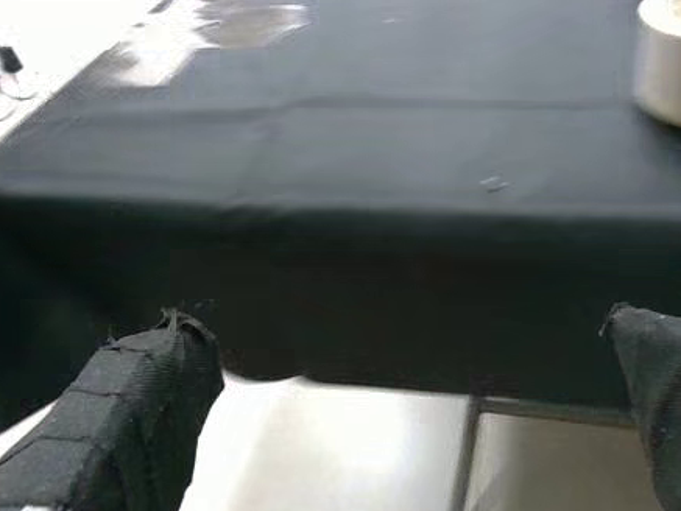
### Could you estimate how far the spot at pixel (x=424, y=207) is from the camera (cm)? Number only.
23.8

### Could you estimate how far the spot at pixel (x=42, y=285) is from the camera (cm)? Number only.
32.1

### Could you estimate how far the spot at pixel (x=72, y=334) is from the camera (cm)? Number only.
32.9

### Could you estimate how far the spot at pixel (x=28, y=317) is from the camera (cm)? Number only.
32.6

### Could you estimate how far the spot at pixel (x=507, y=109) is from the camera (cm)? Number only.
27.9

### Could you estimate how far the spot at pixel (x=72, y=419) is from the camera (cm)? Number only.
7.1

